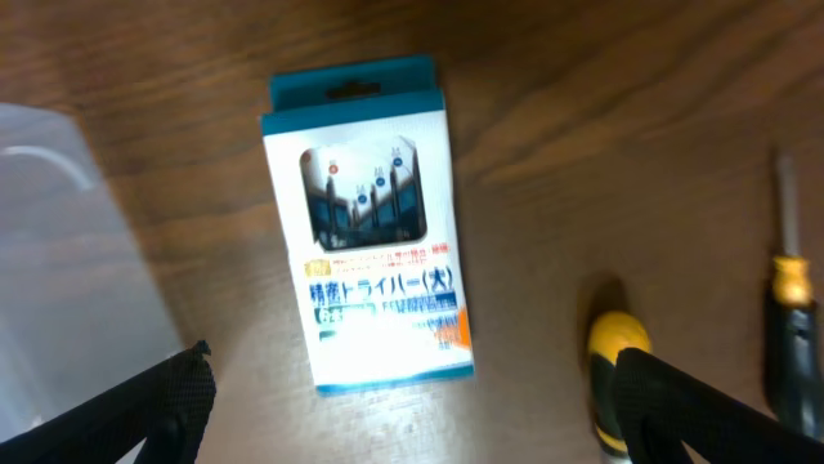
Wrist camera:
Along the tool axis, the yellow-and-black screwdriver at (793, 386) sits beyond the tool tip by 0.087 m.
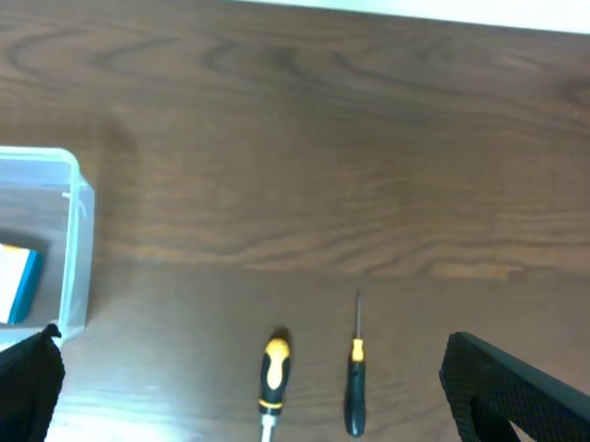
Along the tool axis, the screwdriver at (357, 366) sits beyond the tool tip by 0.258 m.
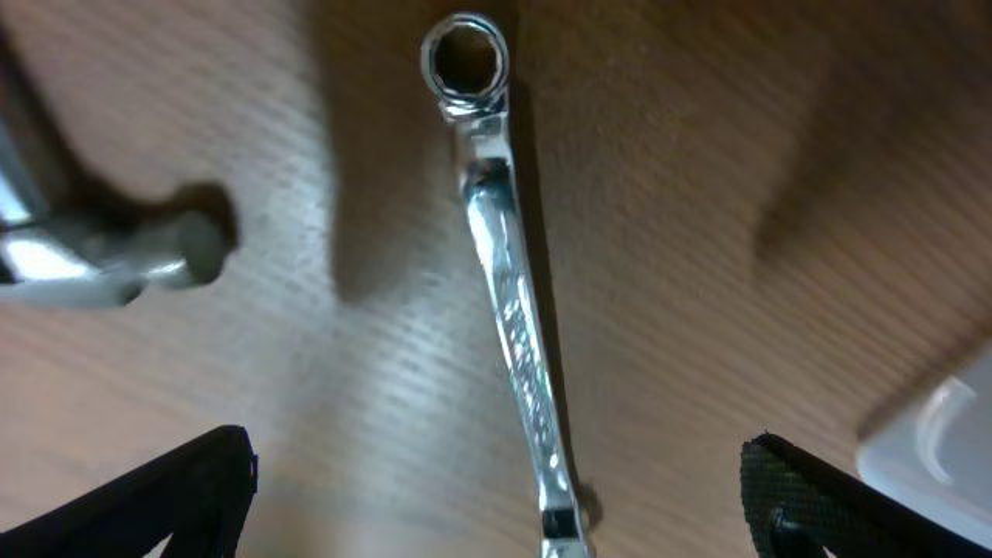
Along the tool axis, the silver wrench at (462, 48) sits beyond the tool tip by 0.029 m.
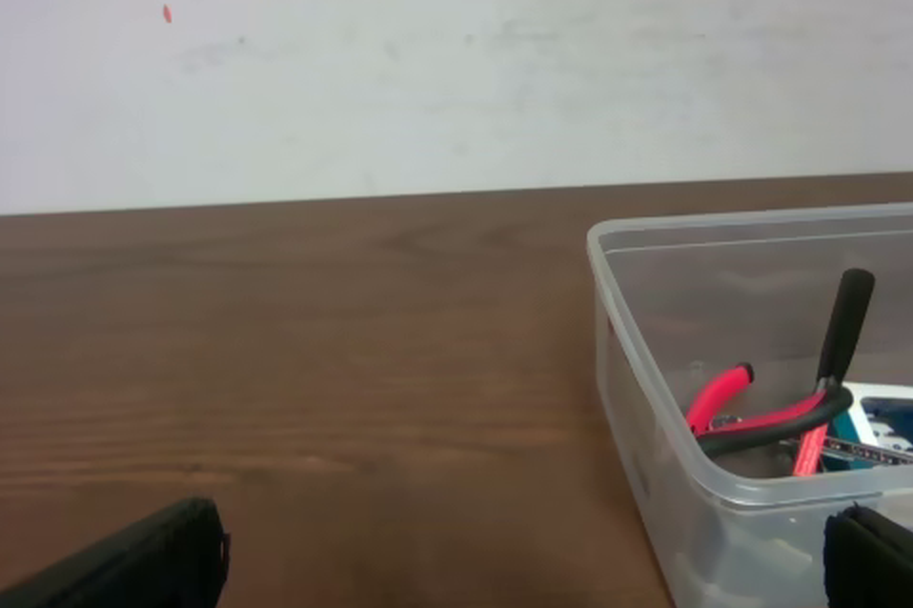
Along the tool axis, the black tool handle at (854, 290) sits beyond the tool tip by 0.241 m.
